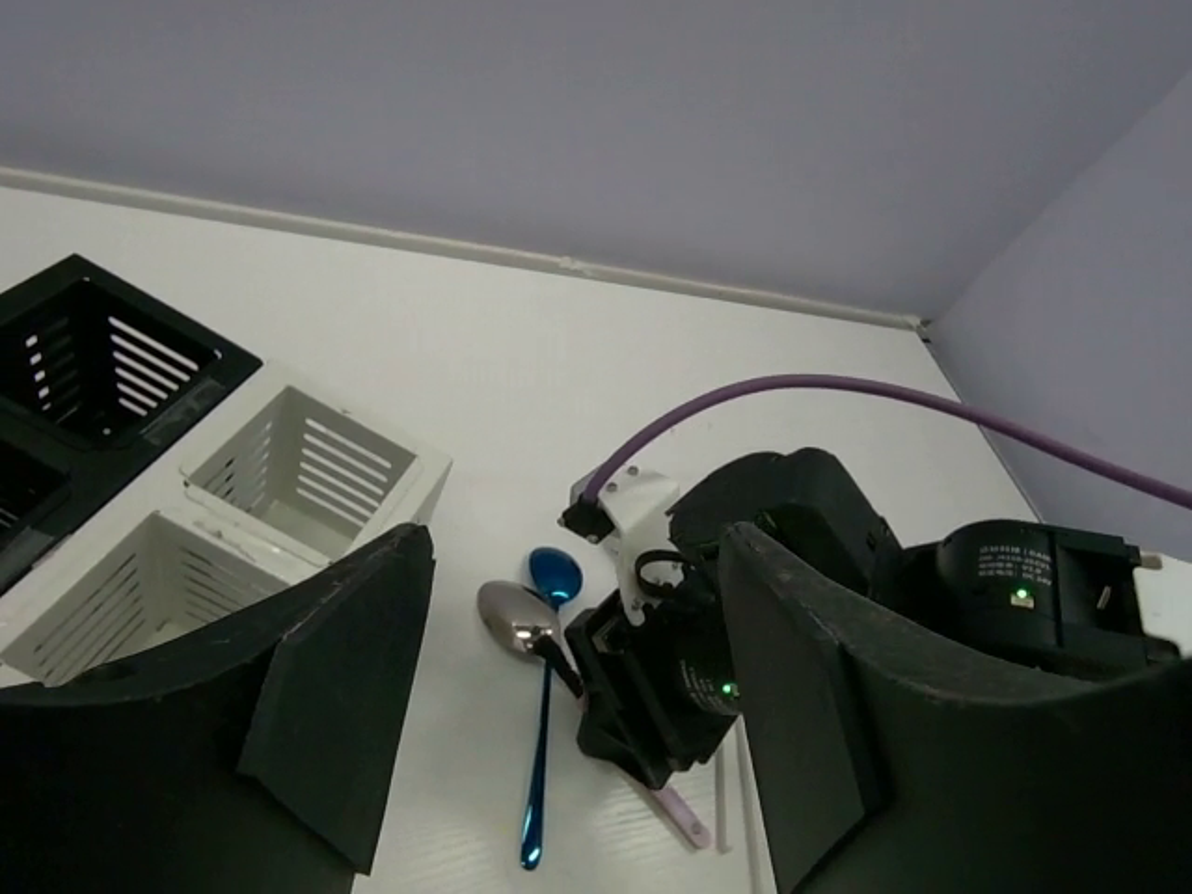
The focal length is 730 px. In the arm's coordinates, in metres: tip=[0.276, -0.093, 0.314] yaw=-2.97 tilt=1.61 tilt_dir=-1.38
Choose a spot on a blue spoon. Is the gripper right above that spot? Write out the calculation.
Blue spoon: pixel (555, 576)
Where the gripper would land: (357, 867)
Error right in the image ~ 0.094 m
Error up in the image ~ 0.186 m
Image right, in the arm's axes = (cos(yaw), sin(yaw)) = (cos(-2.97), sin(-2.97)) = (-0.985, -0.171)
Image up, in the arm's axes = (-sin(yaw), cos(yaw)) = (0.171, -0.985)
Move = error right * image right + error up * image up = 0.094 * (-0.985, -0.171) + 0.186 * (0.171, -0.985) = (-0.061, -0.199) m
New position = tip + move = (0.276, -0.093) + (-0.061, -0.199) = (0.215, -0.292) m
Length of the move = sqrt((-0.061)**2 + (-0.199)**2) = 0.208 m
Lined up (within 0.02 m)? 0.208 >= 0.02, so no
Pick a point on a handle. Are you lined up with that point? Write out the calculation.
Handle: pixel (535, 805)
Where the gripper would land: (357, 867)
Error right in the image ~ 0.090 m
Error up in the image ~ 0.037 m
Image right, in the arm's axes = (cos(yaw), sin(yaw)) = (cos(-2.97), sin(-2.97)) = (-0.985, -0.171)
Image up, in the arm's axes = (-sin(yaw), cos(yaw)) = (0.171, -0.985)
Move = error right * image right + error up * image up = 0.090 * (-0.985, -0.171) + 0.037 * (0.171, -0.985) = (-0.082, -0.052) m
New position = tip + move = (0.276, -0.093) + (-0.082, -0.052) = (0.194, -0.145) m
Length of the move = sqrt((-0.082)**2 + (-0.052)**2) = 0.097 m
Lined up (within 0.02 m)? 0.097 >= 0.02, so no
